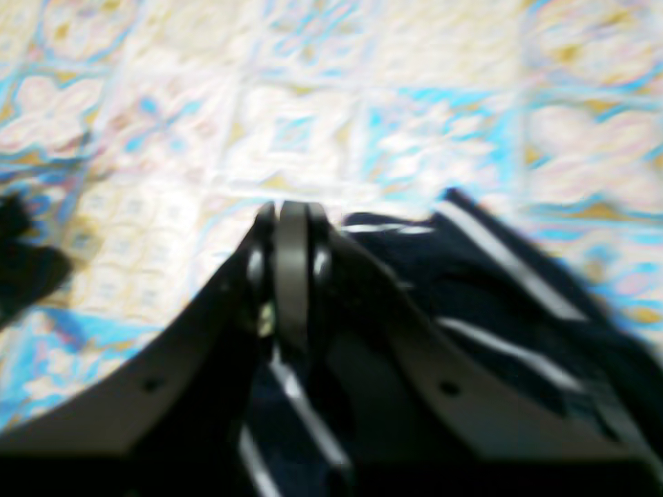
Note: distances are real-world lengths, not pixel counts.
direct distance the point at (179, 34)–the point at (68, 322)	8.3 in
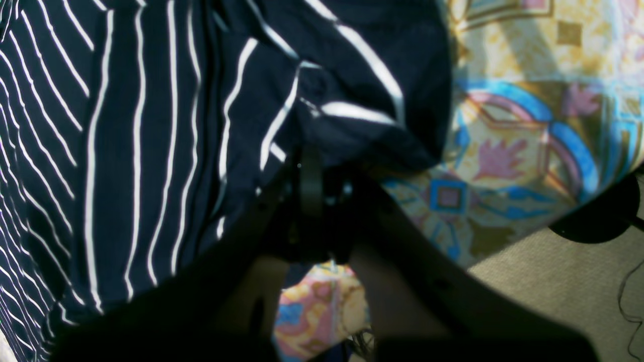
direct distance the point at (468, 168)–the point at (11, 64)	13.1 in
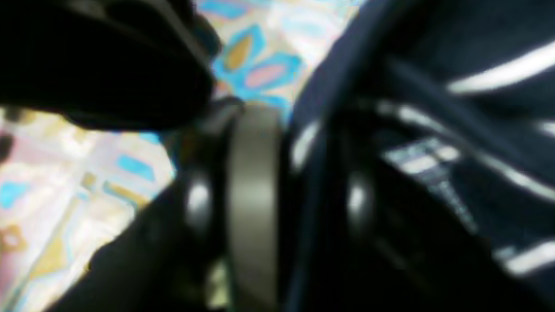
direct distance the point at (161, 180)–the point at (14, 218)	2.9 in
